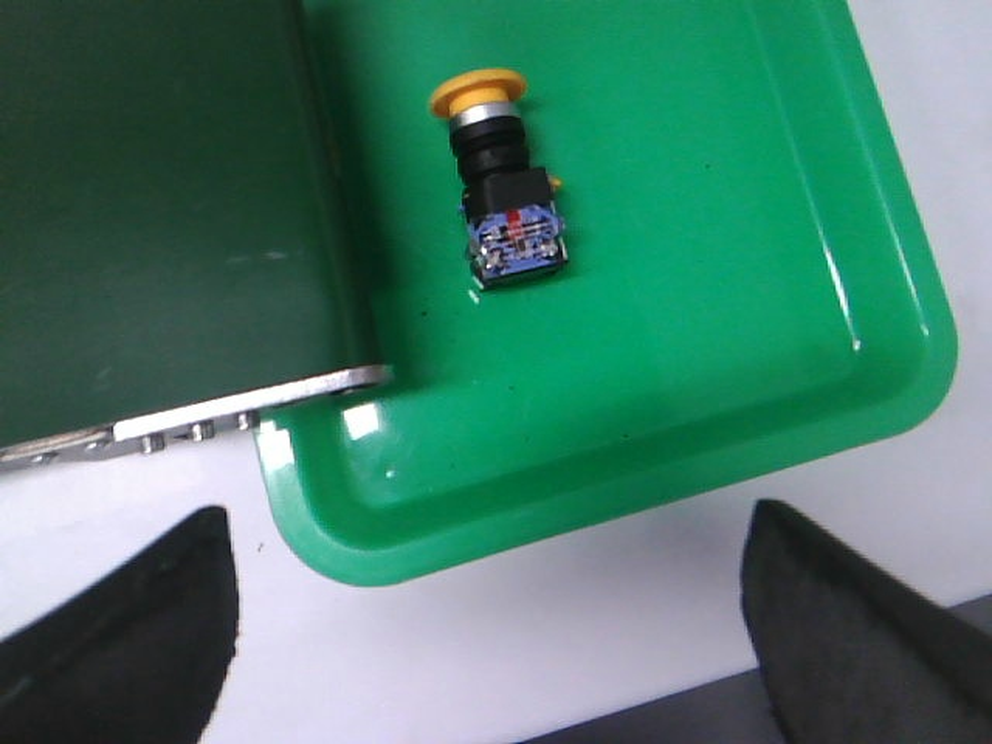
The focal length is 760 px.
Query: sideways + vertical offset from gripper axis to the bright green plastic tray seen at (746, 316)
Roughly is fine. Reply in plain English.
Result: It's 10 centimeters to the right and 3 centimeters down.
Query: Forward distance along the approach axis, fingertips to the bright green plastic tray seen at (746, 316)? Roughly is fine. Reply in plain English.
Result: I'd say 21 centimeters.
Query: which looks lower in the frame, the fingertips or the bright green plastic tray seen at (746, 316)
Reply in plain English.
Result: The fingertips are lower in the frame.
